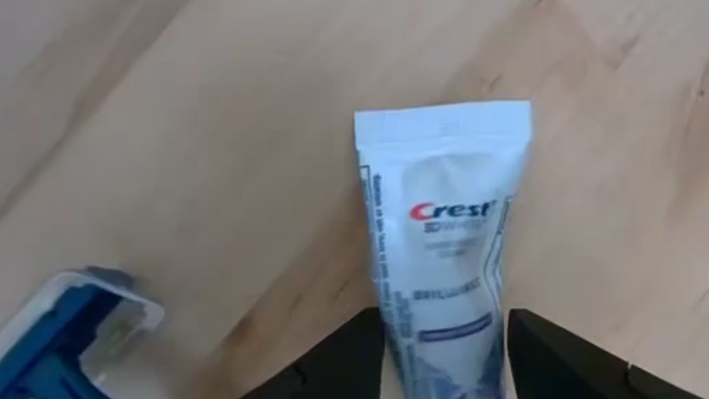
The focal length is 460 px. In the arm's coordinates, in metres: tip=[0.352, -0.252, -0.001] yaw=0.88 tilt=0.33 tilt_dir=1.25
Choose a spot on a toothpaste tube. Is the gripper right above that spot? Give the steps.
Toothpaste tube: pixel (440, 263)
Spot straight below the gripper: (448, 333)
Error right in the picture ≈ -0.005 m
Error up in the picture ≈ 0.020 m
Picture right, in the arm's axes = (cos(yaw), sin(yaw)) = (cos(0.88), sin(0.88)) = (0.637, 0.771)
Picture up, in the arm's axes = (-sin(yaw), cos(yaw)) = (-0.771, 0.637)
Move = error right · picture right + error up · picture up = -0.005 · (0.637, 0.771) + 0.020 · (-0.771, 0.637) = (-0.019, 0.009) m
New position = tip + move = (0.352, -0.252) + (-0.019, 0.009) = (0.333, -0.243) m
Distance to move = √((-0.019)² + 0.009²) = 0.021 m
Lined up (within 0.02 m)? 0.021 ≥ 0.02, so no
